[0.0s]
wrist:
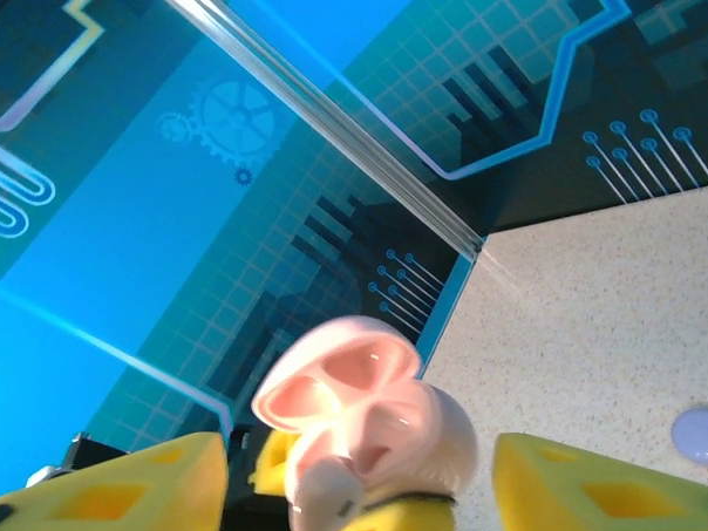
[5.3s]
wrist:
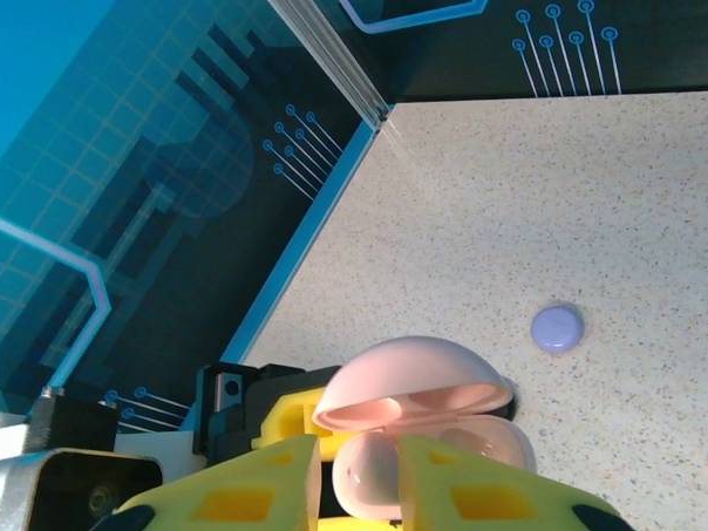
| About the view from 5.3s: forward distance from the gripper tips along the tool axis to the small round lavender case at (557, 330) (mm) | 327 |
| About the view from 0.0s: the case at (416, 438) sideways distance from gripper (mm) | right 13 |
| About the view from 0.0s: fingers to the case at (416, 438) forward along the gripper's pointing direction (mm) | 7 |
